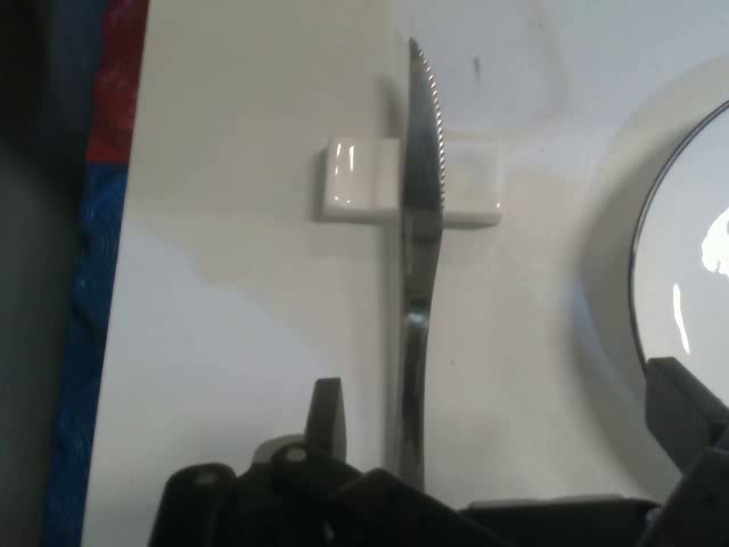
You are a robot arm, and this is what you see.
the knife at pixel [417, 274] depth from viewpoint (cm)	27.6
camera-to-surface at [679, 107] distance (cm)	28.9
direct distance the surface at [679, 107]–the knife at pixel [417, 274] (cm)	13.0
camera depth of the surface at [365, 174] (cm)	27.6
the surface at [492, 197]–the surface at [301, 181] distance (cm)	8.0
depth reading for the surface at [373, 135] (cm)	29.1
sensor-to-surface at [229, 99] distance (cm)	29.6
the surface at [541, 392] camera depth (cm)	27.4
